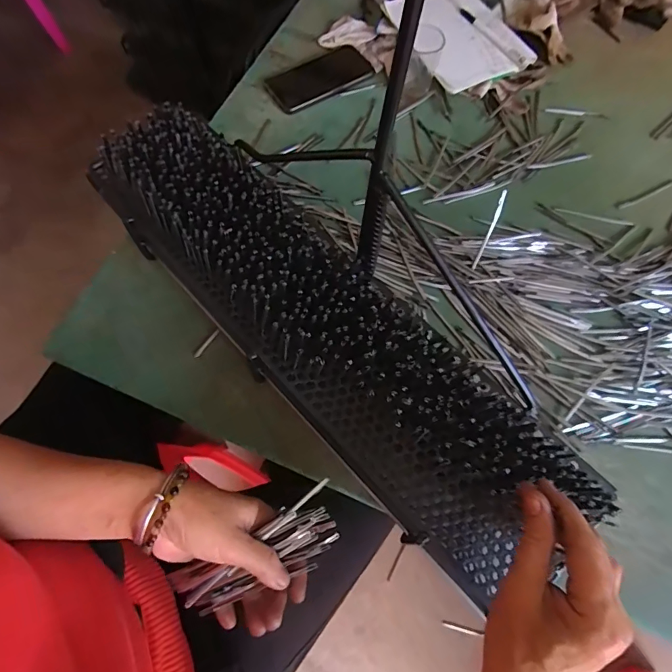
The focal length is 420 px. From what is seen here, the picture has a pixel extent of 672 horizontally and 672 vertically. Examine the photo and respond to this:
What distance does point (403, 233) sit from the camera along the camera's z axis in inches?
21.38

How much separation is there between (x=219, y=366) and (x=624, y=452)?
1.471 feet

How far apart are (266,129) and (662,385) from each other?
607 millimetres

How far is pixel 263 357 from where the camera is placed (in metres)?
0.391

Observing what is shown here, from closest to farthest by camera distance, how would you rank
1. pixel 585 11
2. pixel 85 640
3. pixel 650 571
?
pixel 85 640 → pixel 650 571 → pixel 585 11

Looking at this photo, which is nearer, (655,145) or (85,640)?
(85,640)

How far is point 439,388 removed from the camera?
0.343 metres

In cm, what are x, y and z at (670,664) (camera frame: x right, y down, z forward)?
(71.6, 70.2, 89.6)

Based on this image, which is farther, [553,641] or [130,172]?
[130,172]

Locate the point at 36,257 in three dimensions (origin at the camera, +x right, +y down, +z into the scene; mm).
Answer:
(-928, -242, 1301)

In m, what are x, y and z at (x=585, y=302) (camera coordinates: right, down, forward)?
(0.304, -0.041, 0.512)

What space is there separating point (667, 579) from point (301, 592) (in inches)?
14.21

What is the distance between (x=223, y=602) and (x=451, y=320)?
367 mm

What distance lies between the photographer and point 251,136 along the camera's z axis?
615 millimetres

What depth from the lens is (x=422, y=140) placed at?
62.3 cm

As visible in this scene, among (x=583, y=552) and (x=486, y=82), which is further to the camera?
(x=486, y=82)

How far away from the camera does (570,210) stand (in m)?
0.576

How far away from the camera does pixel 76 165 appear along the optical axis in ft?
4.291

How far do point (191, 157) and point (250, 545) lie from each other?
0.369m

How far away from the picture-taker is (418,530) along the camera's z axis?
1.107 ft

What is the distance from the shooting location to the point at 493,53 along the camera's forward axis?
2.146ft

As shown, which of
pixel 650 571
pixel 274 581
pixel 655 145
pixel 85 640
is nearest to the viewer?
pixel 85 640

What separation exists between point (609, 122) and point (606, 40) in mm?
184
